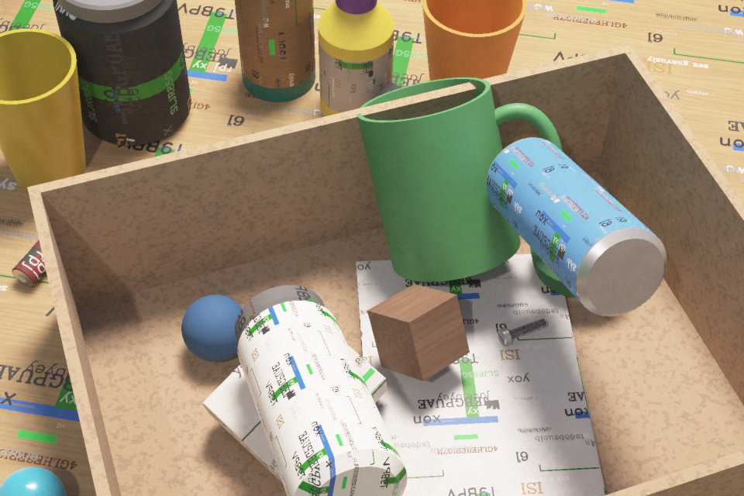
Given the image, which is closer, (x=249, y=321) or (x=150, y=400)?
(x=249, y=321)

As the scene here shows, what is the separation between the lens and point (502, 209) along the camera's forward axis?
2.318 ft

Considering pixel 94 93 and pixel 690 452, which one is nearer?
pixel 690 452

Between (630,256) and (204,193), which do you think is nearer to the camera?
(630,256)

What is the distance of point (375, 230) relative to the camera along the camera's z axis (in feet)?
2.747

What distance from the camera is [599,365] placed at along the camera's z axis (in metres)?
0.769

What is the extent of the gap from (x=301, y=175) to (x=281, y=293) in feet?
0.393

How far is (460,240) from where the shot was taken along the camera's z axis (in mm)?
733

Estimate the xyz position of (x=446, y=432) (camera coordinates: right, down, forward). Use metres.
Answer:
(0.046, 0.113, 0.724)

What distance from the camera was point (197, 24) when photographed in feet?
3.201

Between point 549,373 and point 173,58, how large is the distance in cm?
34.7

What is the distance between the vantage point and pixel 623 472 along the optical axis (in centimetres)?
72.1

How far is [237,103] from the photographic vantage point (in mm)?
919

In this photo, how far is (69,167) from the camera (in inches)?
33.27

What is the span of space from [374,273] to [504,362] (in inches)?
4.30

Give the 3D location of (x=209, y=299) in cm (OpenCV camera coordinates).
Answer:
(-10.3, 3.3, 74.8)

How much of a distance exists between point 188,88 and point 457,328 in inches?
12.07
